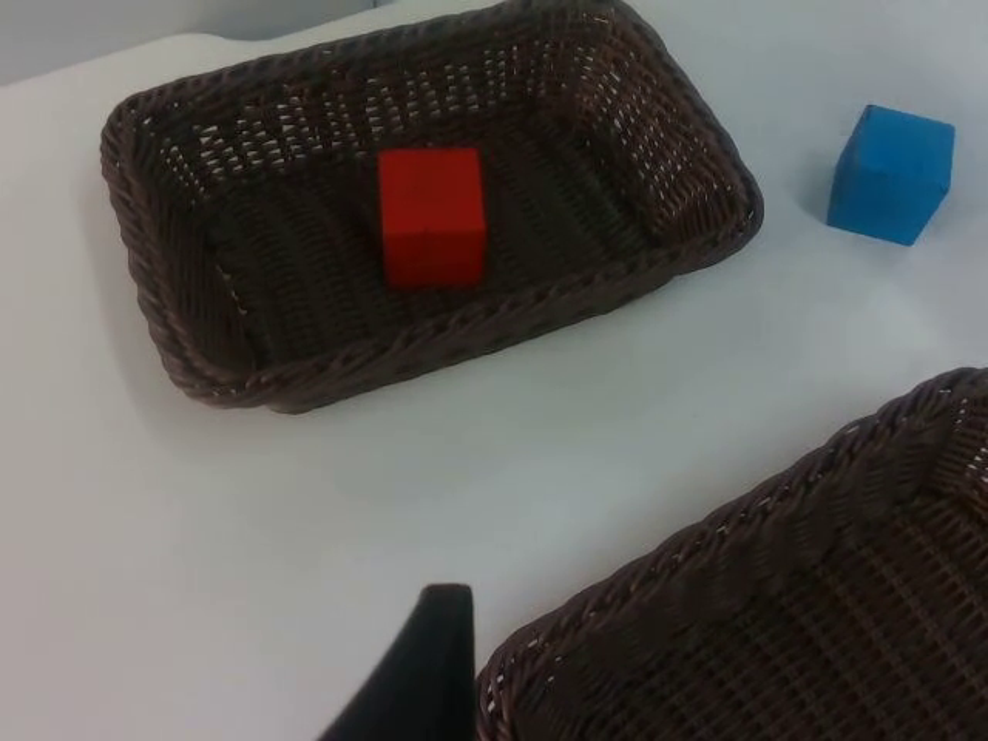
What's the actual width across the red cube at (434, 216)? Report lengths in mm. Tell me briefly.
Answer:
Best guess: 50 mm.
Along the viewing direction, how far away is the blue cube at (891, 173)? Report lengths in mm. Tell me briefly.
Answer:
Depth: 503 mm.
